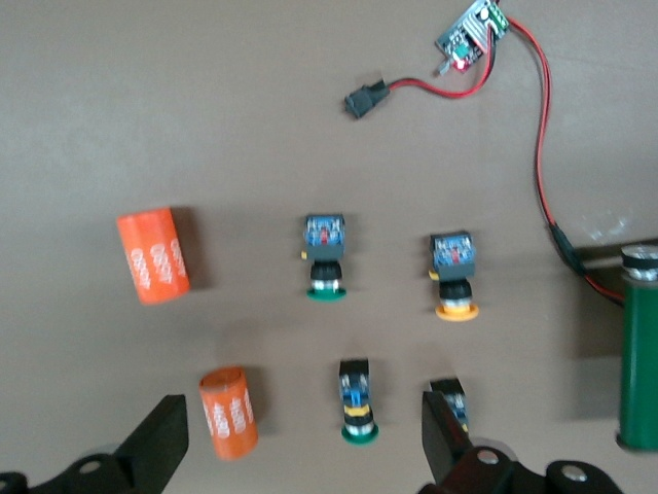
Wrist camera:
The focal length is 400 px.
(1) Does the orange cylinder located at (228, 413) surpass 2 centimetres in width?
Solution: yep
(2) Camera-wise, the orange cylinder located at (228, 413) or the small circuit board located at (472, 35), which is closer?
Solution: the small circuit board
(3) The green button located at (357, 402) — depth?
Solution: 0.383 metres
